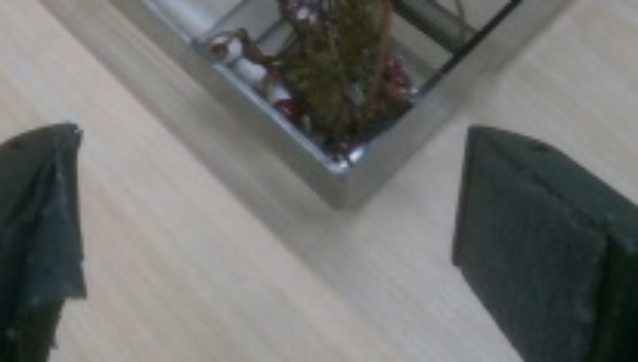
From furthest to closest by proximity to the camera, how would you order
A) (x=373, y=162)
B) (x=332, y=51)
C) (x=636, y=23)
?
1. (x=636, y=23)
2. (x=332, y=51)
3. (x=373, y=162)

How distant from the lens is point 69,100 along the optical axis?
0.214m

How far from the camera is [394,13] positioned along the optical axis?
0.222 m

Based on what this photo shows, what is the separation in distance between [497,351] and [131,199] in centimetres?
11.0

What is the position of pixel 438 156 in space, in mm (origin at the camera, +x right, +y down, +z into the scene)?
(34, -8, 206)

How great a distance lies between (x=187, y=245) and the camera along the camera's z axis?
0.646 feet

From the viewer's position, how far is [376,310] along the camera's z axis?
191mm

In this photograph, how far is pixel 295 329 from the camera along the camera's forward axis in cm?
18.9

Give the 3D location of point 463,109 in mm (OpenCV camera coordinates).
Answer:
(42, -22, 210)

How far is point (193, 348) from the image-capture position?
187 millimetres

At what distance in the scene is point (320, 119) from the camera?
0.193m

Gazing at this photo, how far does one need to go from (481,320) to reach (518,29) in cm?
8.0

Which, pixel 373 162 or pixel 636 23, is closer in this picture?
pixel 373 162

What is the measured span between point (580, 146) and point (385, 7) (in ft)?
0.237

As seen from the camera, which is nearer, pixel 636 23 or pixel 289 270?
pixel 289 270

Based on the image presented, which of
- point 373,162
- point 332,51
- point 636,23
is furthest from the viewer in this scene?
point 636,23

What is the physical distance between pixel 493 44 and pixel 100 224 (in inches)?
4.85

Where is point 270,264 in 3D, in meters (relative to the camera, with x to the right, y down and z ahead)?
(-0.014, 0.024, 0.195)

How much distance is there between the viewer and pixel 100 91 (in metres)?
0.215

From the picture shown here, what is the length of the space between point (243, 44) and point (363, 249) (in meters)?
0.069

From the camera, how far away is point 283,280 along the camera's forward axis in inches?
7.62

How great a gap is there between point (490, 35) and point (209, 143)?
0.087 meters

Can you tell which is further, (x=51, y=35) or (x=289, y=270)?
(x=51, y=35)
